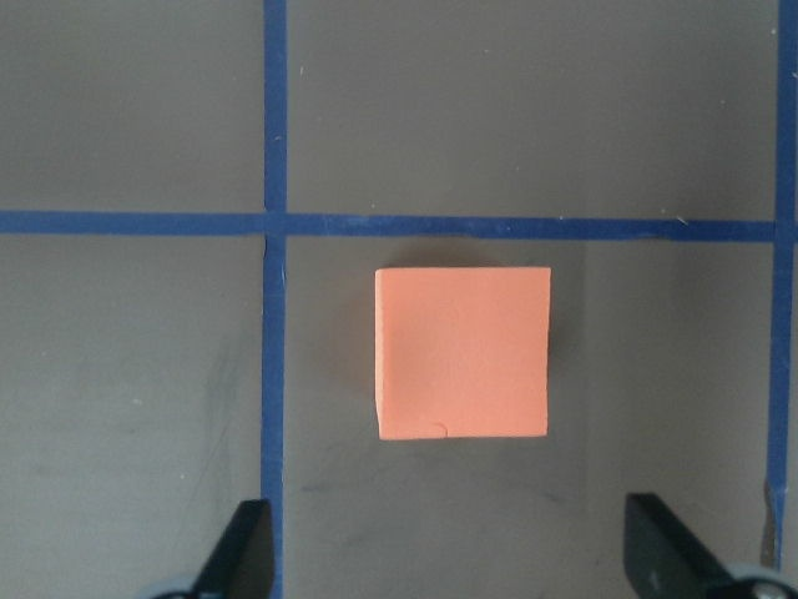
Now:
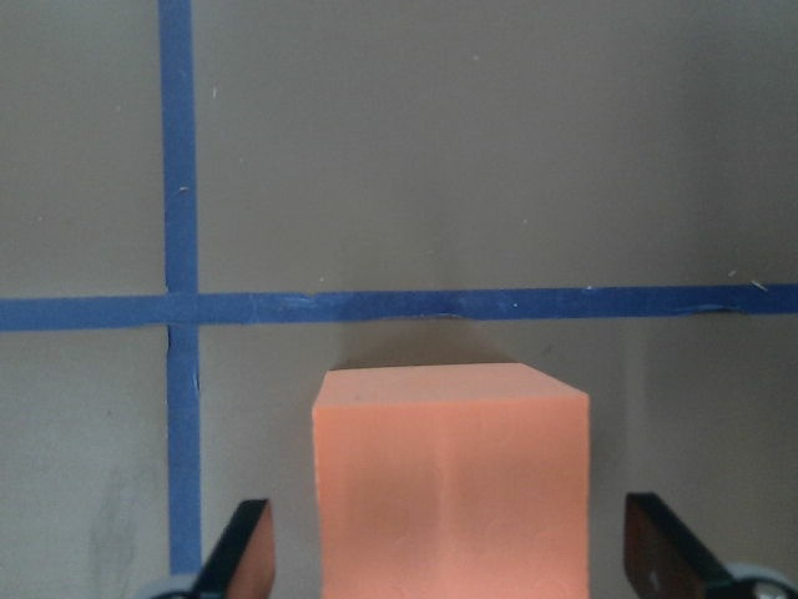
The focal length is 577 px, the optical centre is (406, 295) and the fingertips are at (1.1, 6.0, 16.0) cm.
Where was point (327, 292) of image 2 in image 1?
[376, 215]
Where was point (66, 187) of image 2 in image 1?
[194, 135]
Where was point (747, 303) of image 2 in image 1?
[672, 233]
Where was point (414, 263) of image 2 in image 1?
[438, 197]
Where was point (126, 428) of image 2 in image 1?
[234, 307]
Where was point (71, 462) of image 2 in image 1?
[194, 329]
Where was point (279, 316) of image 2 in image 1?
[343, 231]
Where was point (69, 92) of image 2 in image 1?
[198, 67]
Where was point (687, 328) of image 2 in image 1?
[629, 250]
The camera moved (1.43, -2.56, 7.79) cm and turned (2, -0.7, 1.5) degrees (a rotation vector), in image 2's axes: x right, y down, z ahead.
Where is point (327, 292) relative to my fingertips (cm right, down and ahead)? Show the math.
Match in image 1: (376, 215)
Lens distortion: small
With the camera's turn undone = (376, 215) rotated by (-2, 0.7, -1.5) degrees = (381, 236)
Shift in y = 236 - 292 = -56 px
Pixels from centre = 236 - 295 = -59 px
Depth = (focal length × move down - pixels from centre × move ahead) / shift = (577 × (-2.56) - (-59) × 7.79) / (-56) = (-1477.12 - (-459.61)) / (-56) = -1017.51 / (-56) = 18.2 cm
Right of the camera = (x - centre x) × depth / focal length = (327 - 406) × 18.2 / 577 = -2.5 cm
Down from the camera = (y - centre y) × depth / focal length = (292 - 295) × 18.2 / 577 = -0.1 cm
Offset = (right, down, depth) - fingertips = (-2.5, -0.1, 18.2) - (1.1, 6.0, 16.0) = (-3.6, -6.1, 2.2) cm
Would the fingertips close on that exact spot? no
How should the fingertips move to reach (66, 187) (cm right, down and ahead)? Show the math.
Match in image 1: (194, 135)
Lens distortion: small
With the camera's turn undone = (194, 135) rotated by (-2, 0.7, -1.5) degrees = (200, 163)
Shift in x = 200 - 66 = 134 px
Pixels from centre = 200 - 406 = -206 px
Depth = (focal length × move right - pixels from centre × move ahead) / shift = (577 × 1.43 - (-206) × 7.79) / 134 = (825.11 - (-1604.74)) / 134 = 2429.85 / 134 = 18.1 cm
Right of the camera = (x - centre x) × depth / focal length = (66 - 406) × 18.1 / 577 = -10.7 cm
Down from the camera = (y - centre y) × depth / focal length = (187 - 295) × 18.1 / 577 = -3.4 cm
Offset = (right, down, depth) - fingertips = (-10.7, -3.4, 18.1) - (1.1, 6.0, 16.0) = (-11.8, -9.4, 2.1) cm
Would the fingertips close on that exact spot? no
